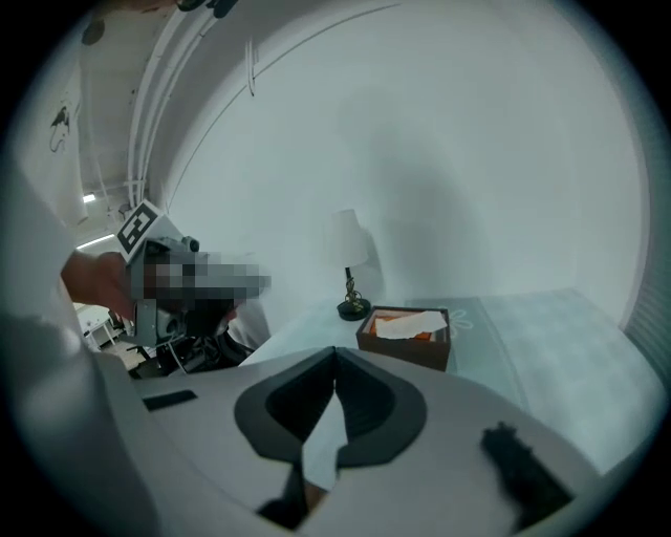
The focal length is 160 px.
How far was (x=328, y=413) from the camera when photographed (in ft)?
0.829

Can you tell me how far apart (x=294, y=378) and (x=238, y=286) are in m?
0.111

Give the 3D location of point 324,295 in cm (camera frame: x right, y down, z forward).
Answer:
(-6.1, 14.1, 77.2)

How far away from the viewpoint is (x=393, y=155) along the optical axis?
466mm

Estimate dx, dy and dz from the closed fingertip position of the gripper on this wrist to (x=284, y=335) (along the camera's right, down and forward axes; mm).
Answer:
(-188, 203, 444)

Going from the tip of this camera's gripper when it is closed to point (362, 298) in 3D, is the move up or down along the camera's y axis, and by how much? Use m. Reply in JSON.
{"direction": "down", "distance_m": 0.074}

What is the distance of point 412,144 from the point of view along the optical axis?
426 mm

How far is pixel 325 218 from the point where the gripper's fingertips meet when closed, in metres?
0.423

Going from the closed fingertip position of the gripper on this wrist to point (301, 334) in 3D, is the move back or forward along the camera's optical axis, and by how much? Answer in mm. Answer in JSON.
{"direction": "forward", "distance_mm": 433}

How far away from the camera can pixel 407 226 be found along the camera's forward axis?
52.3 centimetres

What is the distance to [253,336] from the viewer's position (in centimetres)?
130.7

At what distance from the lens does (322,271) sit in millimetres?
734

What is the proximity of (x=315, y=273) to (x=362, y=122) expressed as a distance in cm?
67.1

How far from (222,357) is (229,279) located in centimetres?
103.5

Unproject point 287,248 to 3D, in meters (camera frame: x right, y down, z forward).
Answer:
(-0.251, -0.095, 0.787)

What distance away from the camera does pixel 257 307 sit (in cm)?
110.4

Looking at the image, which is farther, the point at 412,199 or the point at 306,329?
the point at 306,329

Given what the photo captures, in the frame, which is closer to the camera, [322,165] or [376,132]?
[376,132]

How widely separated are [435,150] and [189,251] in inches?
26.57

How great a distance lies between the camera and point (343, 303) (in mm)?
615

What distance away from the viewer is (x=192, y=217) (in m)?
1.287

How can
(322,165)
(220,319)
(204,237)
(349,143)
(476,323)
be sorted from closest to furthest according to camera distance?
1. (220,319)
2. (476,323)
3. (349,143)
4. (322,165)
5. (204,237)

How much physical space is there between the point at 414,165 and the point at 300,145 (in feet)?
1.607

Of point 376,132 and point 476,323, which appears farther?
point 376,132

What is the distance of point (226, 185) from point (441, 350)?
1350 millimetres

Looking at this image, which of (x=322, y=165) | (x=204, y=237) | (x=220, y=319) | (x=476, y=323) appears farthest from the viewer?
(x=204, y=237)

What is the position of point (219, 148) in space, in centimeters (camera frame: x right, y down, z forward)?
(-85.1, -86.1, 83.3)
